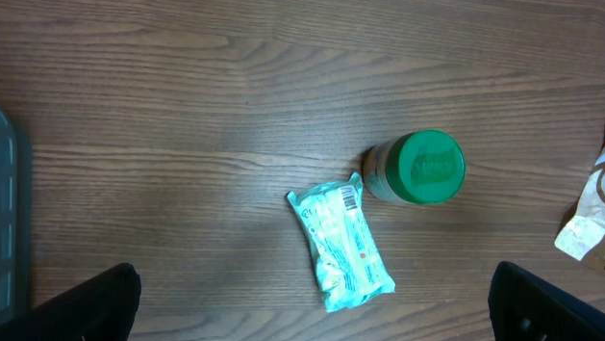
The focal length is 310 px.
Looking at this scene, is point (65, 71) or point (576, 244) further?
point (576, 244)

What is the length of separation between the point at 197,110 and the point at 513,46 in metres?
0.397

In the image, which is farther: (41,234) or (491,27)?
(491,27)

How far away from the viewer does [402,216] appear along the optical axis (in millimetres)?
353

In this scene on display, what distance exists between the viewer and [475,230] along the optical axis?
0.368 metres

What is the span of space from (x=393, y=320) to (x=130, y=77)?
0.376 m

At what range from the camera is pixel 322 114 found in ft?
1.126

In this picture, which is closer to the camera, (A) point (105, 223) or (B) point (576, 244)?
(A) point (105, 223)

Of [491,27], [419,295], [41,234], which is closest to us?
[41,234]

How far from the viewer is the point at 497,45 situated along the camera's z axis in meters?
0.392

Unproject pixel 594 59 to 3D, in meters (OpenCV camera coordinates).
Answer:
(0.397, -0.151, 0.419)

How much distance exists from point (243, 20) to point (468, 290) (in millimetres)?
397

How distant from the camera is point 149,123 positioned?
310 millimetres

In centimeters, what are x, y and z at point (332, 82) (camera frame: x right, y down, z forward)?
(3.3, -9.8, 34.8)

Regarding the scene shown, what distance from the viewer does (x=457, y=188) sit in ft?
0.885

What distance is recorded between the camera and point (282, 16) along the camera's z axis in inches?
13.48

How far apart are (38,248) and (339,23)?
0.377 meters

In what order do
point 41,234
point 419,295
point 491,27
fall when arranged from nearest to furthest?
point 41,234 → point 419,295 → point 491,27

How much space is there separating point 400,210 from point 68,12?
39.7 cm

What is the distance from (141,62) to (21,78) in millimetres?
107

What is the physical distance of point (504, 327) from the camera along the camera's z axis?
8.6cm

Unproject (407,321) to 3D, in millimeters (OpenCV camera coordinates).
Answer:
(117, 168, 345)

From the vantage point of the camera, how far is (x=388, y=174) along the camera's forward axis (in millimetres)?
278
